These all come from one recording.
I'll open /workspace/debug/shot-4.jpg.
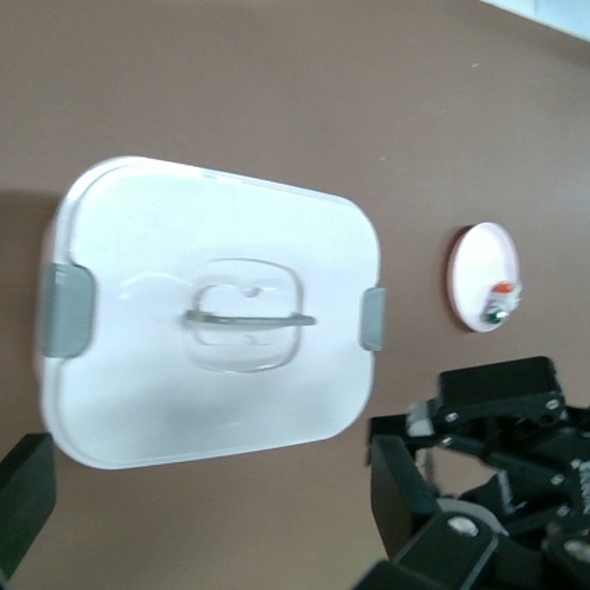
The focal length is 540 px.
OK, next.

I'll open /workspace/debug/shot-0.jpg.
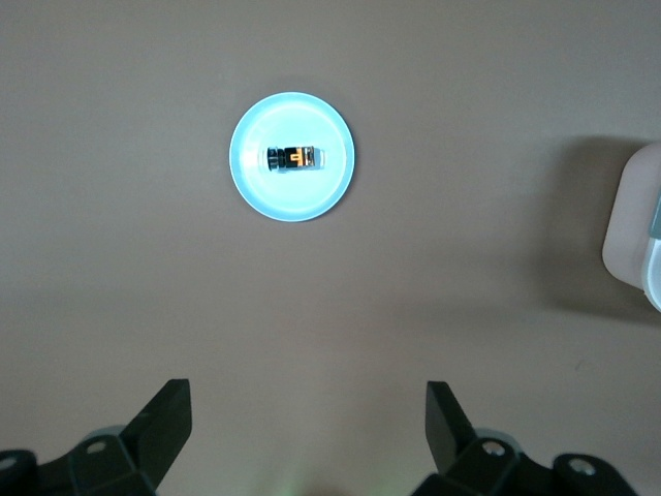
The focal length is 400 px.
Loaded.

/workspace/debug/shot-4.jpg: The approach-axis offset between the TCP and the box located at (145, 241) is 250 millimetres.
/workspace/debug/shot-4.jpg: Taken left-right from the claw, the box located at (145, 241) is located 67 millimetres left.
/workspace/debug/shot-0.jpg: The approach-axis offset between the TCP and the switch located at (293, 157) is 410 millimetres.
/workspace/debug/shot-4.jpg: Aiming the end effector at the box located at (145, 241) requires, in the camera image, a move up.
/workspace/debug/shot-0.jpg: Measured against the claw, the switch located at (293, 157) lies left.
